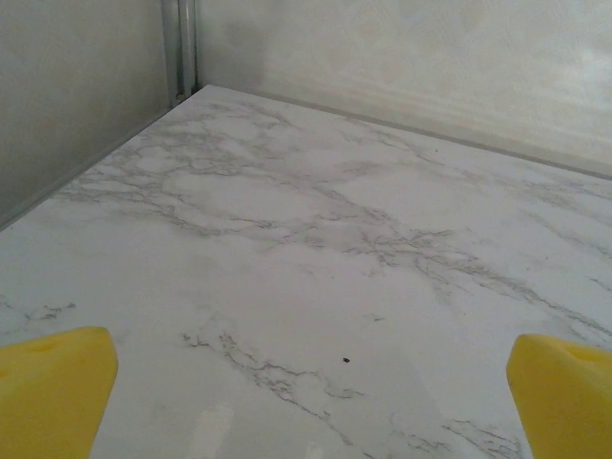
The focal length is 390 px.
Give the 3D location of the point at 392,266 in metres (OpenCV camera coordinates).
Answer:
(0.060, 0.026, 0.272)

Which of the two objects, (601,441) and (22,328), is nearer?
(601,441)

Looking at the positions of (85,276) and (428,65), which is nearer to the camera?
(85,276)

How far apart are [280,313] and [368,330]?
5.2 cm

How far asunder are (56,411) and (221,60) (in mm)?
489

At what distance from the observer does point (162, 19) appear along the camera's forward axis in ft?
1.470

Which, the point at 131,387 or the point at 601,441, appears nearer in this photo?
the point at 601,441

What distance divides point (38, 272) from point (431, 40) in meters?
0.409

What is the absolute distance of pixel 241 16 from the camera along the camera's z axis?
454 mm

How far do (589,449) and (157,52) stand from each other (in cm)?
50.8

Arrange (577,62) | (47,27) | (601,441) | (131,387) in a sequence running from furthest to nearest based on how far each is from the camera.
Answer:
(577,62) → (47,27) → (131,387) → (601,441)

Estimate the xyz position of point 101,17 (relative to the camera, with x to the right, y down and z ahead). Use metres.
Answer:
(-0.189, -0.196, 0.360)

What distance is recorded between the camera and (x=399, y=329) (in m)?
0.231

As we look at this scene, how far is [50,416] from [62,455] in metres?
0.010

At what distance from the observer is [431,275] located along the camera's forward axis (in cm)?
27.1

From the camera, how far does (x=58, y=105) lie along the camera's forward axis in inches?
13.17

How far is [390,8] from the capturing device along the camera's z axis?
40.4 centimetres

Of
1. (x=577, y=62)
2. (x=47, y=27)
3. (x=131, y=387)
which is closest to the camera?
(x=131, y=387)

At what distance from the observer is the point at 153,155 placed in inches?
13.40

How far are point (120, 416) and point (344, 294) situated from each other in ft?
0.447

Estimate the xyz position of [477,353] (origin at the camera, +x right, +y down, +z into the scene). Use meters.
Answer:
(0.100, 0.072, 0.225)

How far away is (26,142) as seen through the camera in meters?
0.312

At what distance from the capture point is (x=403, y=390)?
7.95 inches
